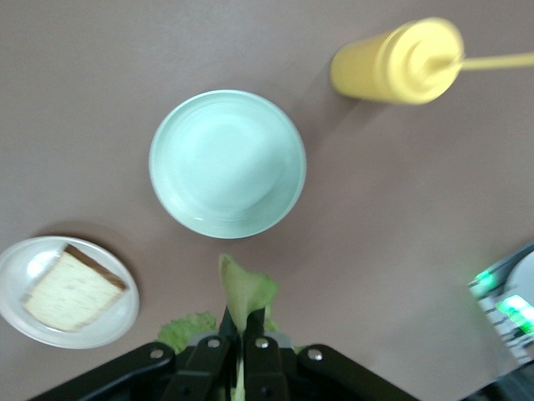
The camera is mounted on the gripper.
Would a 50cm slot accommodate the mint-green plate widthwise? Return a boolean. true
